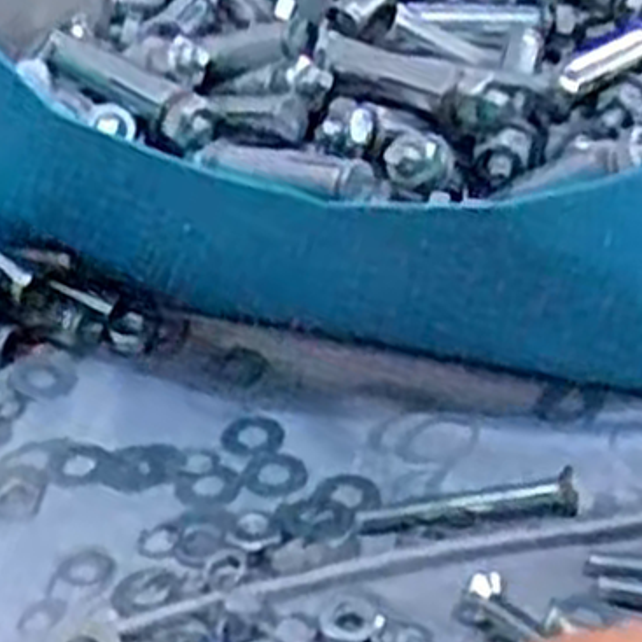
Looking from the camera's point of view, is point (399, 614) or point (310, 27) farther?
point (310, 27)

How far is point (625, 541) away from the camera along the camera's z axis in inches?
13.00

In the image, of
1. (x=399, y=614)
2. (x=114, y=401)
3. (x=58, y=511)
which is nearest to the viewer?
(x=399, y=614)

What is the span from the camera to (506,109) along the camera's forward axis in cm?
34.2

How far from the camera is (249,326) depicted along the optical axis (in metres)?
0.410

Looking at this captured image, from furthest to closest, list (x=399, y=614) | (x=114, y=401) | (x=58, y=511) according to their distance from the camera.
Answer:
(x=114, y=401)
(x=58, y=511)
(x=399, y=614)

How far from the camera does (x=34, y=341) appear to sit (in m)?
0.402

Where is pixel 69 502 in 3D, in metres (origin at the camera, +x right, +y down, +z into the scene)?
(-0.062, 0.045, 0.354)

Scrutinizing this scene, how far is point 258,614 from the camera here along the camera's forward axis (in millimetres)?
313

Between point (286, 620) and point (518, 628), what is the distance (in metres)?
0.051

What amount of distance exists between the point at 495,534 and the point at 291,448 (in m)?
0.066

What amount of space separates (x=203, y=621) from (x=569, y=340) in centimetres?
11.7

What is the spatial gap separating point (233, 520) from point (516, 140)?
11.6 cm

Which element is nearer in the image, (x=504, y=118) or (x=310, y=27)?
(x=504, y=118)

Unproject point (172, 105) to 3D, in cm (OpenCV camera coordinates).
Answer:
(-3.7, -5.3, 34.9)

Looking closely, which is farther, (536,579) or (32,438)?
(32,438)

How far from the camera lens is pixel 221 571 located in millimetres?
324

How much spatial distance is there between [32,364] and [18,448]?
34 mm

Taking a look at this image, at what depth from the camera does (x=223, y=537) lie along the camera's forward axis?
33.8 centimetres

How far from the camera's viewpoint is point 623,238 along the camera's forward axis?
12.92 inches

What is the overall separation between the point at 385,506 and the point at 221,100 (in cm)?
11.2

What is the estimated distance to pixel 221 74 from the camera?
37.4 centimetres

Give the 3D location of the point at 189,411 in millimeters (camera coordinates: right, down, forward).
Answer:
(-35, 25, 384)
